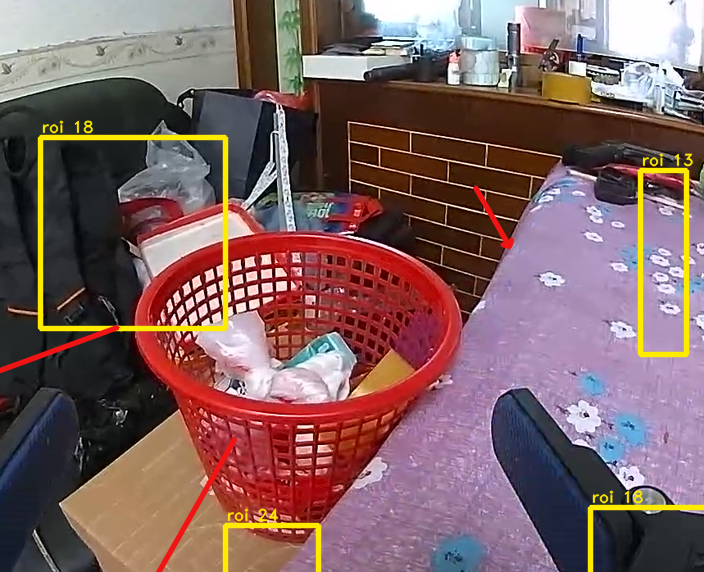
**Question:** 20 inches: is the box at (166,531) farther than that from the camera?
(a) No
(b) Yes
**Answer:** a

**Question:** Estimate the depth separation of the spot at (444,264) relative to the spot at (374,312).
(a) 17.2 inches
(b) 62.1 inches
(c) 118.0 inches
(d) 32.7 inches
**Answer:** d

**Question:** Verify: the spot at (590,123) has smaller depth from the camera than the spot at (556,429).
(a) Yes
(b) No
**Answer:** b

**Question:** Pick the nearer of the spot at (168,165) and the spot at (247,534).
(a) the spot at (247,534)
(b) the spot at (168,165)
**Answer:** a

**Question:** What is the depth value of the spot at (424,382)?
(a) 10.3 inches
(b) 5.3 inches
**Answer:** a

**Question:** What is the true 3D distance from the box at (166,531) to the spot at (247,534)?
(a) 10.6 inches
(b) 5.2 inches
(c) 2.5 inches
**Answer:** c

